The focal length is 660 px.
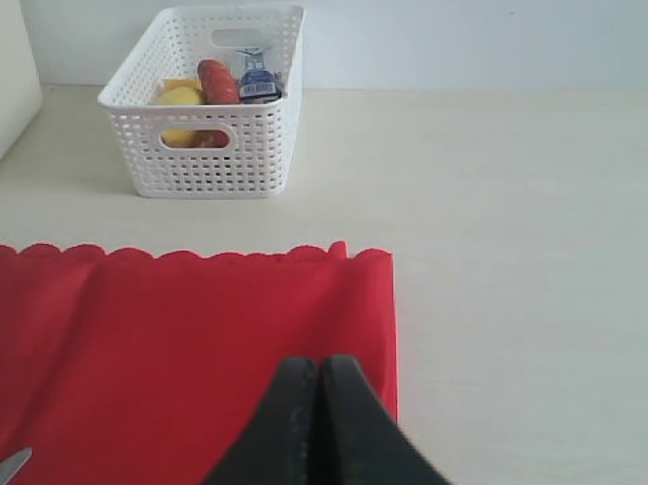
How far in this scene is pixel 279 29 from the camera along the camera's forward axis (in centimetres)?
64.8

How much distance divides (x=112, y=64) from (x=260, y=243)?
13.41 inches

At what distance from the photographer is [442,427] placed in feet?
1.208

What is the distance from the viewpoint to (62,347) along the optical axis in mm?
415

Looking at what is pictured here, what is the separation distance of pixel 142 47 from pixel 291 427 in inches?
21.78

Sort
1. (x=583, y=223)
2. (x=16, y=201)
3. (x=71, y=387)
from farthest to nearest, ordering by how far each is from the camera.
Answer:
(x=16, y=201) → (x=583, y=223) → (x=71, y=387)

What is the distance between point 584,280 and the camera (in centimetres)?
45.4

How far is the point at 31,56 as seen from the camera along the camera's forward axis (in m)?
0.636

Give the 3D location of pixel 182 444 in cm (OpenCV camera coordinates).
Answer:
(-7.7, 10.9, 35.7)

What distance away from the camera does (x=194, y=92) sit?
0.579 m

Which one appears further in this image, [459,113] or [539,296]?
[459,113]

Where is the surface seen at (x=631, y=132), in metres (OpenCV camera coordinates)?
(0.275, -0.099, 0.598)

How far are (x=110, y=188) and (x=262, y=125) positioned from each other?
159 mm

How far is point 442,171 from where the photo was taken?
0.562 meters

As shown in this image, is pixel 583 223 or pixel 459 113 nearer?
pixel 583 223

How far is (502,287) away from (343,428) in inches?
14.93

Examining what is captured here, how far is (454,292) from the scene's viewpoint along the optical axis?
0.449 meters

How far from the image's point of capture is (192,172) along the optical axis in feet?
1.726

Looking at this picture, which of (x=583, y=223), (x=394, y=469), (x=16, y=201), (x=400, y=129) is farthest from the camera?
(x=400, y=129)

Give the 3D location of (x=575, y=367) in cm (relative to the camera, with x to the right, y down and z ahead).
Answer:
(14.9, 7.4, 39.8)

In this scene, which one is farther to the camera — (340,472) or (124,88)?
(124,88)

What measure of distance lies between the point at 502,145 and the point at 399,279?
20.3 centimetres

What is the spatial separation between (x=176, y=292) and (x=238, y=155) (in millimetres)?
127
